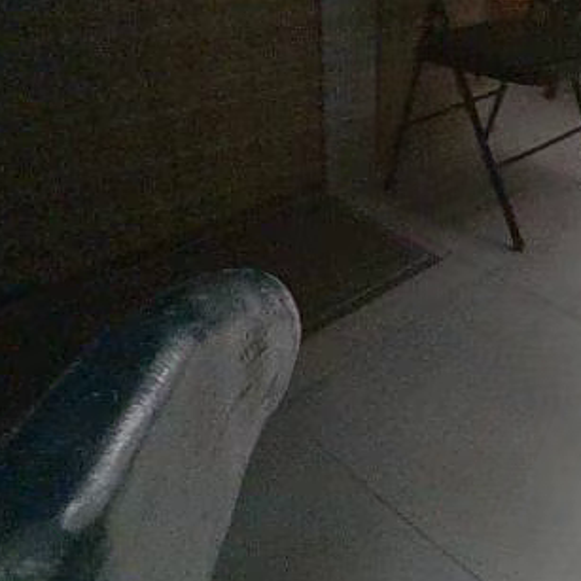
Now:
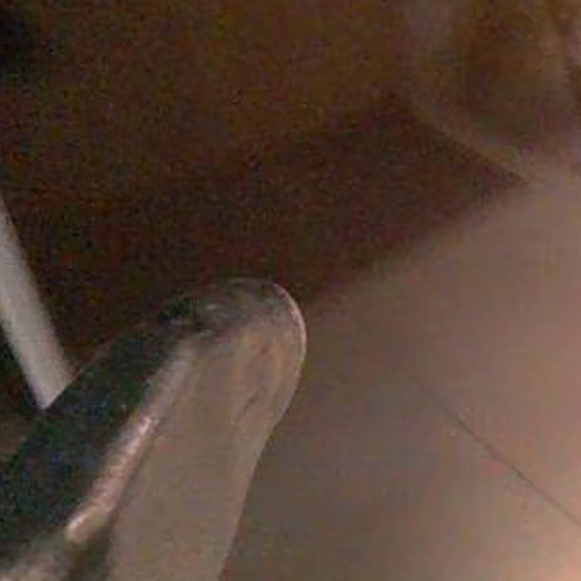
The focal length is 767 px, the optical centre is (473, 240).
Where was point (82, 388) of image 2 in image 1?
on the gripper
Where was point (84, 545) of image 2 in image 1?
on the gripper
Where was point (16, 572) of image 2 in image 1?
on the gripper
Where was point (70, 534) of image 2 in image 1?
on the gripper
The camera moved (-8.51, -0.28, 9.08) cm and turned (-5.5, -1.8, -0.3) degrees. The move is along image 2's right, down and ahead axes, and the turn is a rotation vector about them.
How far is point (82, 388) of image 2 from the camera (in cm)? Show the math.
Match in image 1: it moves with the camera, so can't triangulate
Estimated depth ≈ 6.8 cm
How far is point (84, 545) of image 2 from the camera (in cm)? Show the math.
Match in image 1: it moves with the camera, so can't triangulate
Estimated depth ≈ 5.7 cm
